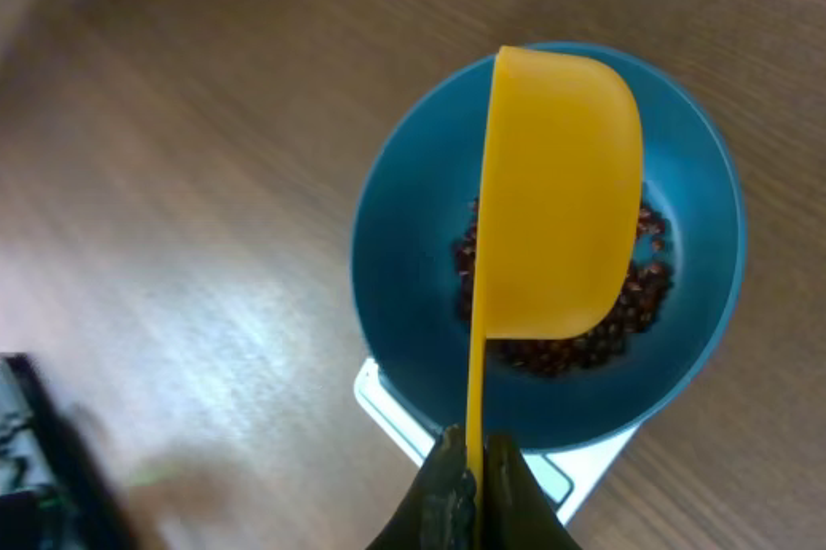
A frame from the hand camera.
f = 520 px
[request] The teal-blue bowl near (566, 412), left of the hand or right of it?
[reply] right
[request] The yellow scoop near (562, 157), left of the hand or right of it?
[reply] right
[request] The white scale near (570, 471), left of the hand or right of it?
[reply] right
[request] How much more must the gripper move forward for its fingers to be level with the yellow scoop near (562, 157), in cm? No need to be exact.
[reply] 3 cm
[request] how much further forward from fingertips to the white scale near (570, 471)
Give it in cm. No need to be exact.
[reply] 13 cm
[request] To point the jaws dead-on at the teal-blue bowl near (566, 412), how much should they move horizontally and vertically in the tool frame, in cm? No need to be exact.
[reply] right 4 cm and down 8 cm
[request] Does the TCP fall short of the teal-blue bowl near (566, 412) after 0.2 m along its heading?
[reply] no
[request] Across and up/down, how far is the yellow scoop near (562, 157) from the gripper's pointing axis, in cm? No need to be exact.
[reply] right 2 cm and up 5 cm
